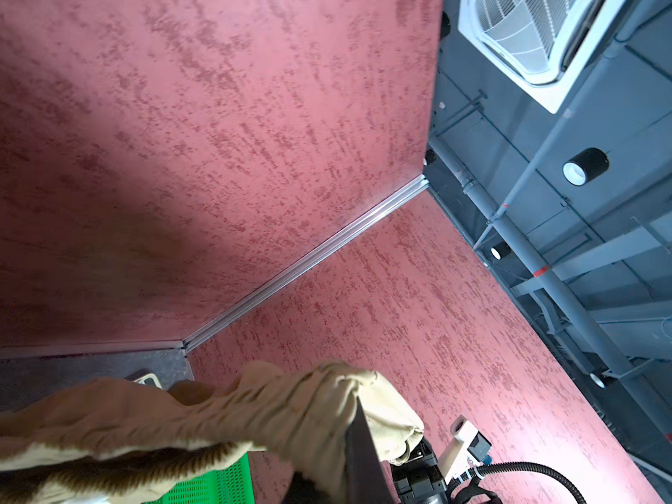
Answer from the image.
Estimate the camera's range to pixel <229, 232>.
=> The camera is 60.1 cm from pixel <229, 232>.
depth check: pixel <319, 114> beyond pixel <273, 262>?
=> No.
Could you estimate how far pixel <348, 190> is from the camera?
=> That's 71.2 cm.
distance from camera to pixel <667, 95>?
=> Around 189.1 cm.
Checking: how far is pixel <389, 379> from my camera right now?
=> It's 80.8 cm away.
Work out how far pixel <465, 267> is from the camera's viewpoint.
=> Around 81.9 cm.
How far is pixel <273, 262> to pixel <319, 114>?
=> I'd say 48.0 cm.
